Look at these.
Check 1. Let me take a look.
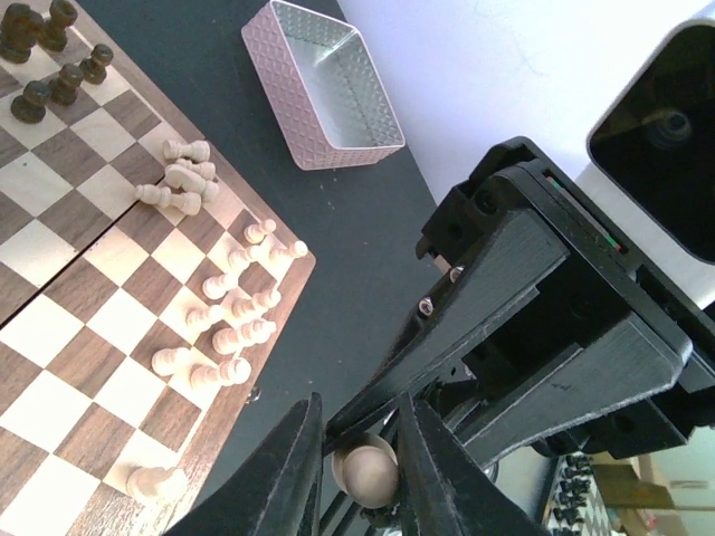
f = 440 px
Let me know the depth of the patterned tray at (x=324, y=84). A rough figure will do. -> roughly 56 cm
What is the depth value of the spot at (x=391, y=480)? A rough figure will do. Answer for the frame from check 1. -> roughly 9 cm
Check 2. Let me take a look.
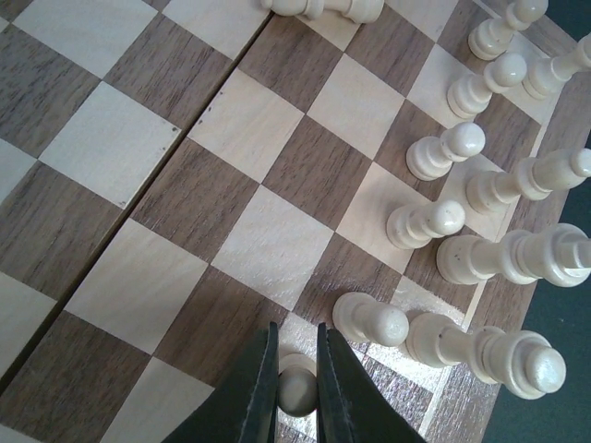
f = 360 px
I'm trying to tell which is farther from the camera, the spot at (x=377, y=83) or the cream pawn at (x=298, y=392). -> the spot at (x=377, y=83)
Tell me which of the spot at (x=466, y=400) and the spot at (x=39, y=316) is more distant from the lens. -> the spot at (x=466, y=400)
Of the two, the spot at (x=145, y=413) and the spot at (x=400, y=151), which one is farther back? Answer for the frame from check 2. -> the spot at (x=400, y=151)
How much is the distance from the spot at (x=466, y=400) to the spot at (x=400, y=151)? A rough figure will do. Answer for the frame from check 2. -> roughly 9 cm
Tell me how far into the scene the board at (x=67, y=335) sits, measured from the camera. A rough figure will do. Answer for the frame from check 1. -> roughly 24 cm
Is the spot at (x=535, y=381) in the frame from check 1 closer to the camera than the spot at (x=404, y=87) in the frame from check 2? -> yes
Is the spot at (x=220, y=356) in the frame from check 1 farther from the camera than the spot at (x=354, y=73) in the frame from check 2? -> yes
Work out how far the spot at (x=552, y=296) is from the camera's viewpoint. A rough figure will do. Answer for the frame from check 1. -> roughly 13 cm
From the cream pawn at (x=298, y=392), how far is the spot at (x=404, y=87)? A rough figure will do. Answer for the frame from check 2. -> roughly 12 cm
